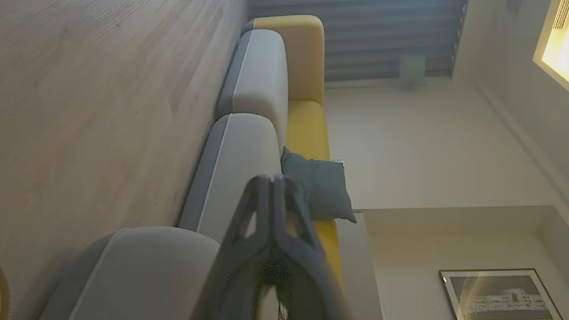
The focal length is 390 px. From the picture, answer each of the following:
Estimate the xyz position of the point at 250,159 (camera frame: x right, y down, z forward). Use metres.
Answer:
(-0.143, -0.002, 1.581)

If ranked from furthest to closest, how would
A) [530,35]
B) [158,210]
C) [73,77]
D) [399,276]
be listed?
[530,35] → [399,276] → [158,210] → [73,77]

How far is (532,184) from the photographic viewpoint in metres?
2.637

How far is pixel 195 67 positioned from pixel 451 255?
1977 mm

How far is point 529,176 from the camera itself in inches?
105.79

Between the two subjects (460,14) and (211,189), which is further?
(460,14)

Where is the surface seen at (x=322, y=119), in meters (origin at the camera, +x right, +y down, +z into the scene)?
(0.273, -0.297, 2.821)

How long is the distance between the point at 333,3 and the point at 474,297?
8.497 ft

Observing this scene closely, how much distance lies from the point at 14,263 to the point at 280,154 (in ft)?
4.911

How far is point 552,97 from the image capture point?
8.893 ft

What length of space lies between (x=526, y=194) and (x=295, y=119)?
5.342ft

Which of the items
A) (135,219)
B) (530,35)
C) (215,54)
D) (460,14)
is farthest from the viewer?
(460,14)

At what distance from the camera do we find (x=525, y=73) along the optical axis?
300.2 centimetres

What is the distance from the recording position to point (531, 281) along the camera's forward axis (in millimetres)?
2391

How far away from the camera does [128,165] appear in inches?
41.74

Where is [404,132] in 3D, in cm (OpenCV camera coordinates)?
(96.9, -22.8, 314.3)

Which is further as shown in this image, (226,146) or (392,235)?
(392,235)

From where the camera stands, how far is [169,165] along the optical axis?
1.362 m

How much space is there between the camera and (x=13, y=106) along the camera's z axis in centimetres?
64.2

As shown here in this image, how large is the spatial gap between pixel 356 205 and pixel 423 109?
1.386m

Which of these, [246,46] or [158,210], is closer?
[158,210]

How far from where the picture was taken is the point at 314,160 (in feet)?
7.261

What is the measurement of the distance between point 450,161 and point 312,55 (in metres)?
1.284
